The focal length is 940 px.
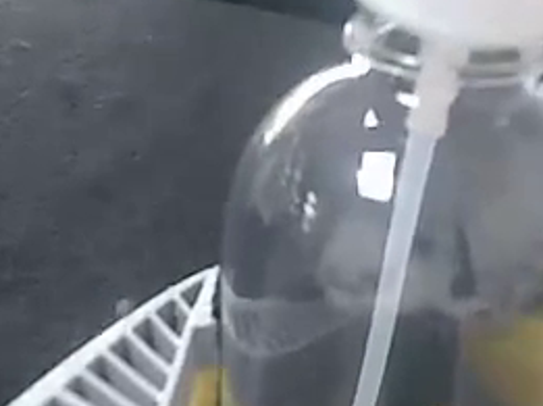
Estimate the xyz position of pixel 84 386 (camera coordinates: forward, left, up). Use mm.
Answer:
(105, 20, -20)

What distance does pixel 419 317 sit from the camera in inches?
3.88

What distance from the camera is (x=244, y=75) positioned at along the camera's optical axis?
35.5cm

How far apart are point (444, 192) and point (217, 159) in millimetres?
203

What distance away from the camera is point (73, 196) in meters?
0.270

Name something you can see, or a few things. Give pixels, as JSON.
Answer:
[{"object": "capped bottle", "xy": [394, 157]}]

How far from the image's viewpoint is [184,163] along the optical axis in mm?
292

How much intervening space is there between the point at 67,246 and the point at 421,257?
166mm

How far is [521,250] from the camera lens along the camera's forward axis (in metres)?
0.099

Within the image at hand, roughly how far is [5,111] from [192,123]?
0.061m

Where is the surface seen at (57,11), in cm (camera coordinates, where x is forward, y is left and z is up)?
(40.1, 9.0, 8.1)

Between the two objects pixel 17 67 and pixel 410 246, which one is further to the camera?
pixel 17 67

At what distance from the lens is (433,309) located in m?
0.098

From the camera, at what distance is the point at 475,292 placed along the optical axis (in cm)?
9.8

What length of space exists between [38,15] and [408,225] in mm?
330

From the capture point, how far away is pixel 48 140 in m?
0.299
